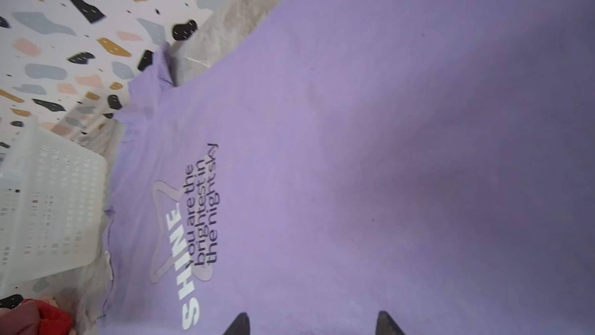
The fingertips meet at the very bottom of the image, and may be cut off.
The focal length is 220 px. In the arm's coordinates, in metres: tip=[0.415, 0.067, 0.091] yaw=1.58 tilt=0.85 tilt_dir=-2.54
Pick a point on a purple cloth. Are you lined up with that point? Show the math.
Purple cloth: pixel (393, 162)
Spot straight below the gripper: (366, 294)
Error right in the image: about 0.025 m
Error up in the image: about 0.084 m
Image right, in the arm's axes = (cos(yaw), sin(yaw)) = (cos(1.58), sin(1.58)) = (-0.009, 1.000)
Image up, in the arm's axes = (-sin(yaw), cos(yaw)) = (-1.000, -0.009)
Move = error right * image right + error up * image up = 0.025 * (-0.009, 1.000) + 0.084 * (-1.000, -0.009) = (-0.084, 0.024) m
New position = tip + move = (0.415, 0.067) + (-0.084, 0.024) = (0.331, 0.091) m
Length of the move = sqrt((-0.084)^2 + 0.024^2) = 0.087 m
Lined up (within 0.02 m)? 0.087 >= 0.02, so no
